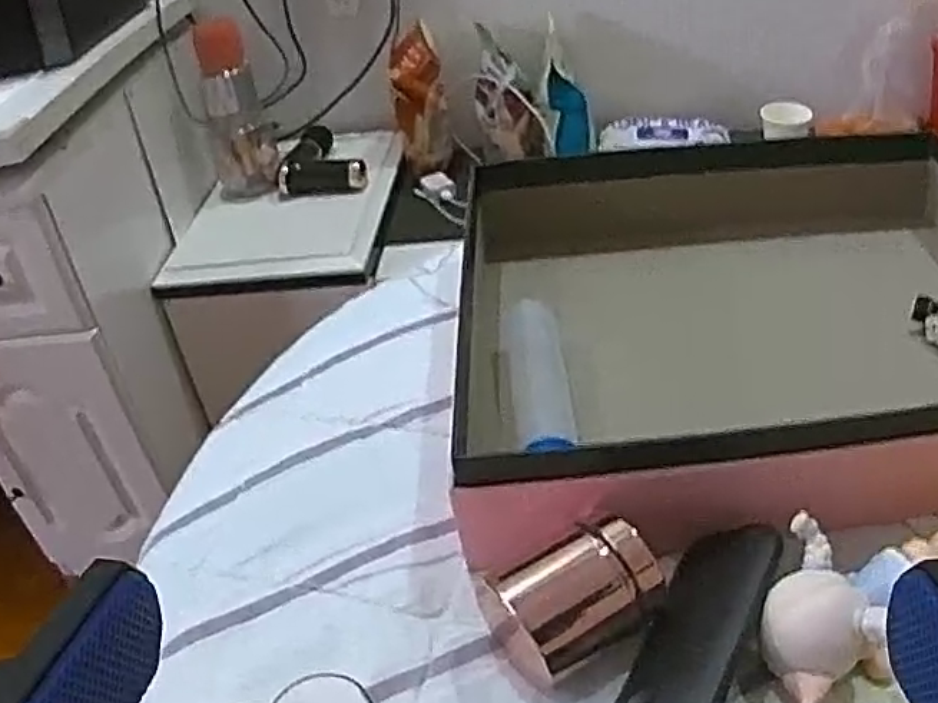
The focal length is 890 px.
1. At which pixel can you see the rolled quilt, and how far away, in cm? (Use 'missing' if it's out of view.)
missing
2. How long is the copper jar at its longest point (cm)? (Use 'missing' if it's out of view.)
Looks like 5.6 cm.
